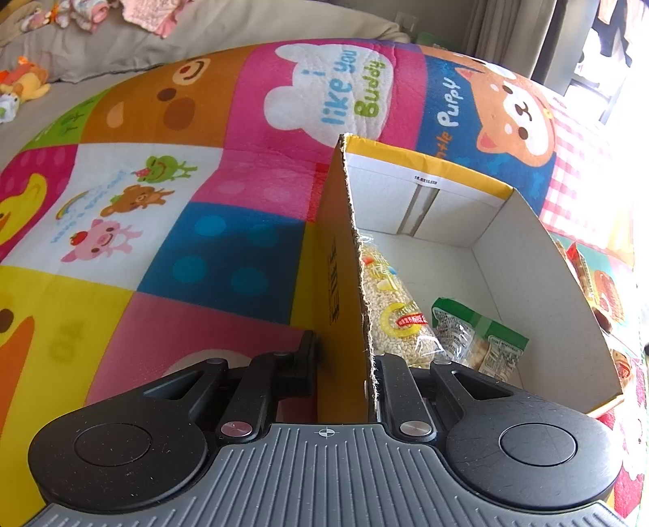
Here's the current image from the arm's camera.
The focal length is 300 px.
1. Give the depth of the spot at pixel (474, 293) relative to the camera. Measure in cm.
~22.3 cm
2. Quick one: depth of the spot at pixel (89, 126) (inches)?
~9.8 in
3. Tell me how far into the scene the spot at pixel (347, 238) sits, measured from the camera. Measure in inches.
~4.7 in
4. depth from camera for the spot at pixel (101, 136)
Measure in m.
~0.251 m
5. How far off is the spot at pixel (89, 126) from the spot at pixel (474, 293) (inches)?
~17.7 in
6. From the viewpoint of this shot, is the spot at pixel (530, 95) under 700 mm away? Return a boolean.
True
